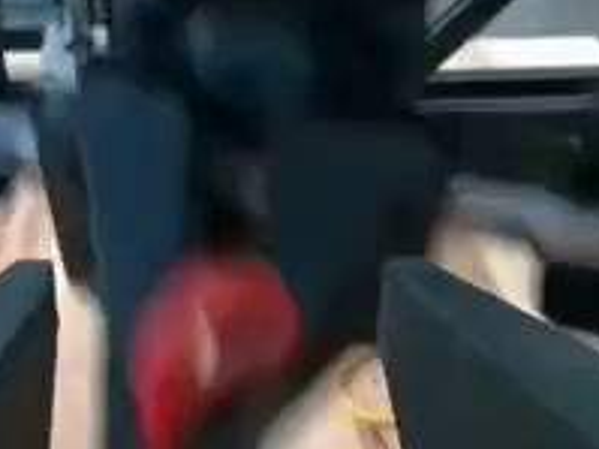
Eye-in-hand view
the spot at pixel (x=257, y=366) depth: 0.154 meters
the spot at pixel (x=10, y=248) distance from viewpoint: 0.521 meters
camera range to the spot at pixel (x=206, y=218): 0.168 meters
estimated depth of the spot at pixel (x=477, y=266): 0.529 meters
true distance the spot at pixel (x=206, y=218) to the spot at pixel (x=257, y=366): 0.028 meters
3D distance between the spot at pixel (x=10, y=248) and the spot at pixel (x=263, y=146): 0.383 meters
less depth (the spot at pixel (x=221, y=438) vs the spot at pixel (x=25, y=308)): the spot at pixel (x=25, y=308)
